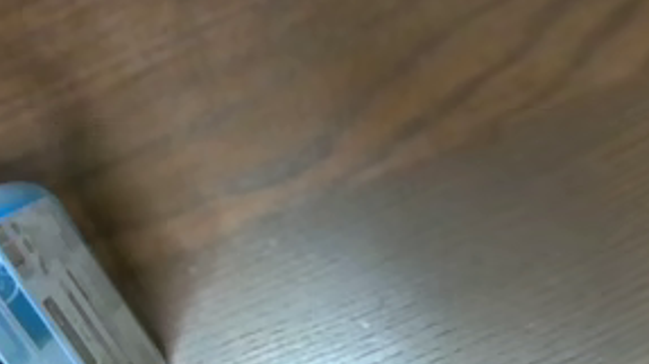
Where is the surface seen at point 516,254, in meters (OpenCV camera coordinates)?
(0.088, 0.033, 0.325)

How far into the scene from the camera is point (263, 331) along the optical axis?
0.34 m

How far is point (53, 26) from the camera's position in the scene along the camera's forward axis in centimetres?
32.8

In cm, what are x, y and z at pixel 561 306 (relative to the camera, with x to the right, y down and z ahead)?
(11.1, 5.8, 32.7)

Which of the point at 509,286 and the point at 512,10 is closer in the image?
the point at 512,10

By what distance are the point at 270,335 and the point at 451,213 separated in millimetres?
101

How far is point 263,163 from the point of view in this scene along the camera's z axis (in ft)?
1.08

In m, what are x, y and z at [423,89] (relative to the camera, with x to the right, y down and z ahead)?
(0.044, -0.040, 0.316)

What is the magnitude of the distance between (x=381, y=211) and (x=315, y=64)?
0.07 meters

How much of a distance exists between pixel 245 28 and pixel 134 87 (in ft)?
0.17

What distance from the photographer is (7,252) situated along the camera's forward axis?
0.28m

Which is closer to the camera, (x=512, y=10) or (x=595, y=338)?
(x=512, y=10)

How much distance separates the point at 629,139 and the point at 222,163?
0.588 ft

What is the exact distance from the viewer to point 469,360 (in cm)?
33.7

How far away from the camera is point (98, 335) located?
30.3 cm

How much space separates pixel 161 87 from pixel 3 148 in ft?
0.24

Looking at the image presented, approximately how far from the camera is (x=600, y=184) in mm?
315

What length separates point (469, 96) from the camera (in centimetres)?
31.4

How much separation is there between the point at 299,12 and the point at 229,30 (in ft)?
0.10

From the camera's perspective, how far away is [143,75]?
12.91 inches
